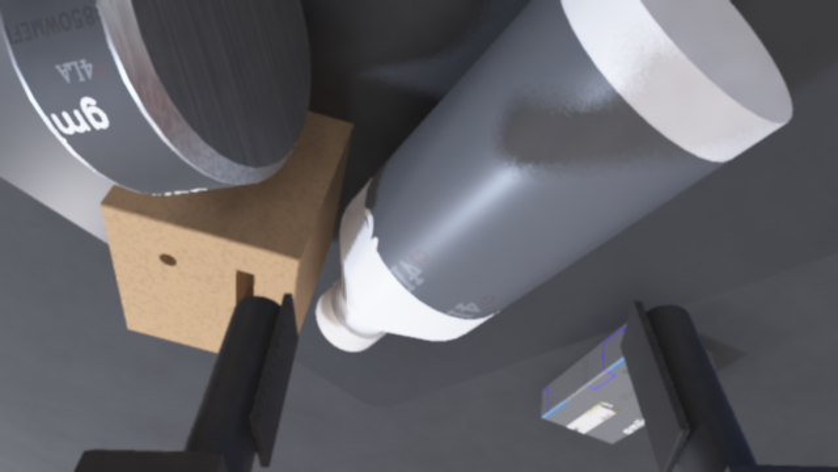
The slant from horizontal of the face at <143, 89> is 45°.
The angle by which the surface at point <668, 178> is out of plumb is 67°.
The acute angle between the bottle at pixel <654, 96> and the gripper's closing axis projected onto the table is 57°.
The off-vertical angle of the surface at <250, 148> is 0°.
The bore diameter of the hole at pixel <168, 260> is 0.6 cm.
